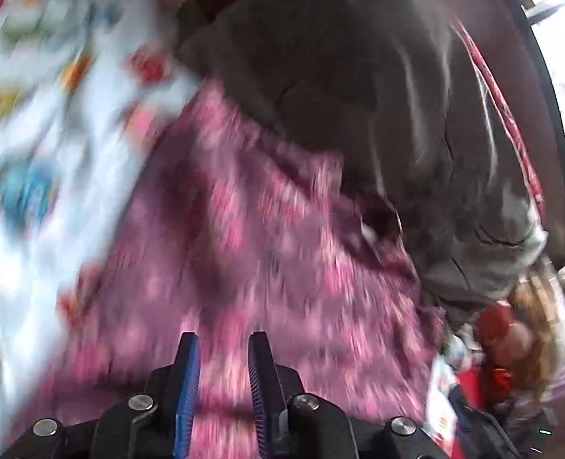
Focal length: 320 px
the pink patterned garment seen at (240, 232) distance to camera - 8 inches
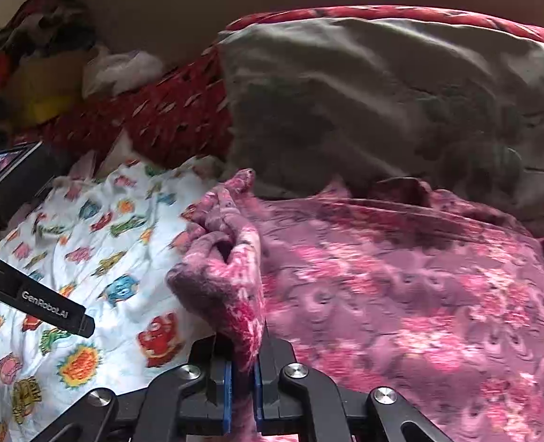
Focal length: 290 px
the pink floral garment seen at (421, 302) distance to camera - 8 inches
